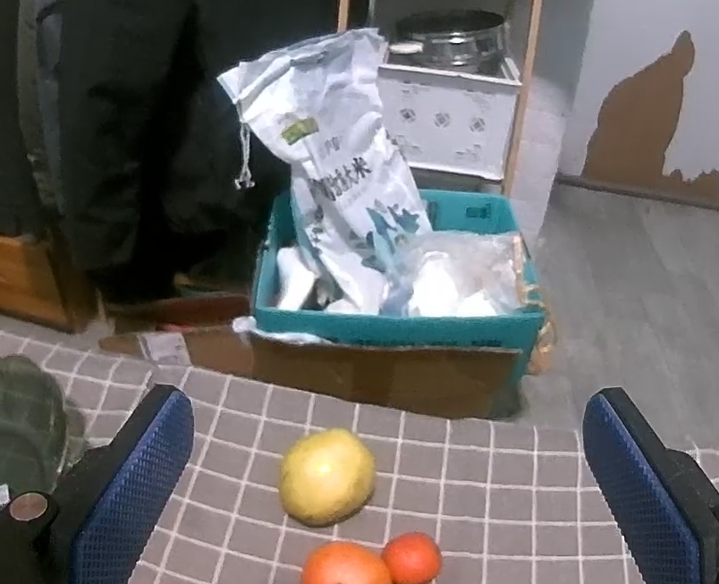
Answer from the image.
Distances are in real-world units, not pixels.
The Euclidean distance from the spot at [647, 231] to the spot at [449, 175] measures 98.4cm.
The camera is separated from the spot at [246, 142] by 61.6cm.
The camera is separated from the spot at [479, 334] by 64.4cm.
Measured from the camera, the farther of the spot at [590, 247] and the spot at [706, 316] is the spot at [590, 247].
